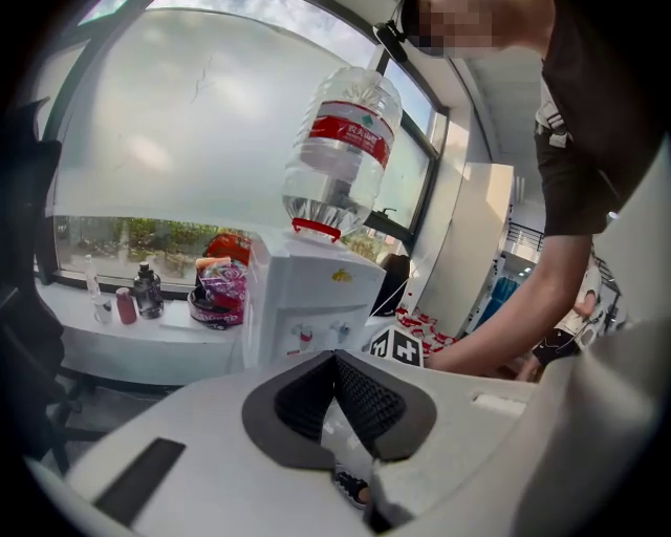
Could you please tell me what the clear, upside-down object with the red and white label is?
It is a large plastic water bottle.
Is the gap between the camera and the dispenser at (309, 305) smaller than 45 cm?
yes
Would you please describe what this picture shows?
A wide-angle view from a gripper shows a person in a dark short-sleeved top reaching down beside a white water dispenser near large windows.
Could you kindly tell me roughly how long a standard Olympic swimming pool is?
About 50 metres.
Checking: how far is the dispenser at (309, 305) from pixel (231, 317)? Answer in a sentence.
Taking depth into account, the dispenser at (309, 305) and pixel (231, 317) are 47.0 cm apart.
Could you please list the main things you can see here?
I can see a water dispenser with a big bottle, a person, a black-and-white marker cube, some small bottles on a ledge, a colorful bag-like bundle, windows and dark gripper jaws.
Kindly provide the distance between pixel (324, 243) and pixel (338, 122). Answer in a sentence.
Pixel (324, 243) and pixel (338, 122) sit about 26.5 cm from each other.
